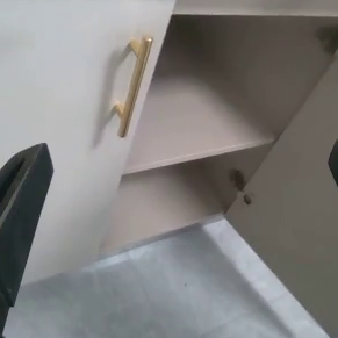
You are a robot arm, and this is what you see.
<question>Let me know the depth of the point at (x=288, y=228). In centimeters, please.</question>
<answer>From where the picture was taken, the point at (x=288, y=228) is about 86.6 cm away.</answer>
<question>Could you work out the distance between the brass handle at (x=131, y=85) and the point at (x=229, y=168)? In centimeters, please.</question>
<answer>The segment joining the brass handle at (x=131, y=85) and the point at (x=229, y=168) has a length of 58.9 cm.</answer>
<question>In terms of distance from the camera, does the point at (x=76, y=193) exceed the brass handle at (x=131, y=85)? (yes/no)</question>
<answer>yes</answer>
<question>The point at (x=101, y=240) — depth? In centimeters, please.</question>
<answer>The point at (x=101, y=240) has a depth from the camera of 78.2 cm.</answer>
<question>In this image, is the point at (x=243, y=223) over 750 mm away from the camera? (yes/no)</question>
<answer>yes</answer>
